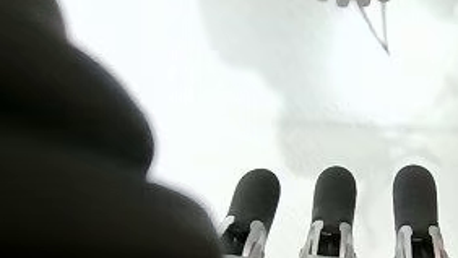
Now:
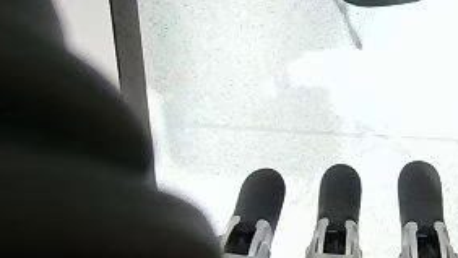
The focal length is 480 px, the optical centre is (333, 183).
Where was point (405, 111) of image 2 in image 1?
[208, 98]
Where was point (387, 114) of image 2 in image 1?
[192, 102]
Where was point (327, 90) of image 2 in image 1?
[131, 82]
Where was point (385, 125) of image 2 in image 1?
[192, 113]
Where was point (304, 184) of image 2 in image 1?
hidden
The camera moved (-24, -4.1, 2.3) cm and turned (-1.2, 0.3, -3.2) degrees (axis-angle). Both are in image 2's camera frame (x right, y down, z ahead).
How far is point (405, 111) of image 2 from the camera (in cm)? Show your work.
Match in image 1: (208, 98)
Lens distortion: small
Without the rotation = (208, 98) rotated by (1.2, -0.3, 3.2) degrees = (210, 81)
Shift in x = 210 − 405 = -195 px
Pixels from centre = 210 − 333 = -123 px
Depth = (focal length × move right − pixels from centre × move ahead) ÷ shift = (480 × (-24) − (-123) × 2.3) ÷ (-195) = (-11520 − (-282.9)) ÷ (-195) = -11237.1 ÷ (-195) = 57.6 cm
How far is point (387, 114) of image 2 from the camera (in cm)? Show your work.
Match in image 1: (192, 102)
Lens distortion: small
Without the rotation = (192, 102) rotated by (1.2, -0.3, 3.2) degrees = (194, 84)
Shift in x = 194 − 387 = -193 px
Pixels from centre = 194 − 333 = -139 px
Depth = (focal length × move right − pixels from centre × move ahead) ÷ shift = (480 × (-24) − (-139) × 2.3) ÷ (-193) = (-11520 − (-319.7)) ÷ (-193) = -11200.3 ÷ (-193) = 58.0 cm
